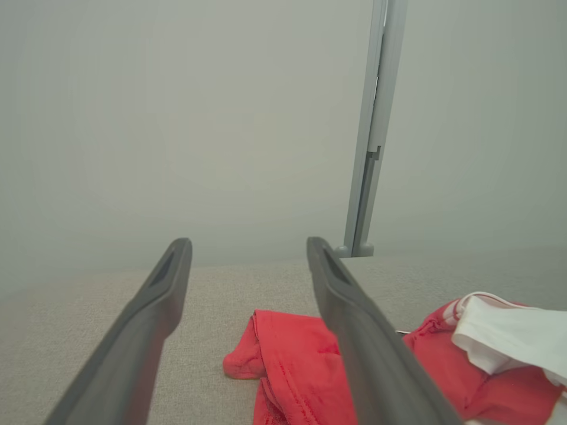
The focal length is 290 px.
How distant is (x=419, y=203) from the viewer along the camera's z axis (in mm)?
808

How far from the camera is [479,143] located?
30.51 inches

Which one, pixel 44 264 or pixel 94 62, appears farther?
pixel 44 264

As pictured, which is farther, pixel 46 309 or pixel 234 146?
pixel 234 146

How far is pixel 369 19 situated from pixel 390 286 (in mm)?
548

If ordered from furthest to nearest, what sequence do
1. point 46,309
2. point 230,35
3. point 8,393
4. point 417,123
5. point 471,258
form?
point 417,123 → point 230,35 → point 471,258 → point 46,309 → point 8,393

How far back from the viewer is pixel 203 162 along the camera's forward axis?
63.9 cm

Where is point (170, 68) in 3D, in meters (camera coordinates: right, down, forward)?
(-0.224, -0.288, 0.563)

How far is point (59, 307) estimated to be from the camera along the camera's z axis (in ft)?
1.096

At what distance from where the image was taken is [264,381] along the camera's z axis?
0.794ft

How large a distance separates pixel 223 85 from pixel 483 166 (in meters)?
0.690

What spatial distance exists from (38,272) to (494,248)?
125.0 centimetres

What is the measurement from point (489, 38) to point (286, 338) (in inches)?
31.60

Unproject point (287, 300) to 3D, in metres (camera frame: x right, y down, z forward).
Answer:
(0.004, 0.112, 0.363)

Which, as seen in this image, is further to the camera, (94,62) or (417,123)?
(417,123)

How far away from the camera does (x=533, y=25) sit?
69.5cm

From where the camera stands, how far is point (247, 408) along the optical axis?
8.79 inches

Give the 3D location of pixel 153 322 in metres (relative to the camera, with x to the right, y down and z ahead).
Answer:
(-0.033, 0.028, 0.068)

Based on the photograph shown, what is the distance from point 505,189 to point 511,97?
0.784 feet

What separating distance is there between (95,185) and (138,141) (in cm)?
13.7

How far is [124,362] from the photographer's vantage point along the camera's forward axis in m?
0.057

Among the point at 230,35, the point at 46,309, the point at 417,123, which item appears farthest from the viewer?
the point at 417,123

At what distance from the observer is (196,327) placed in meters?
0.307
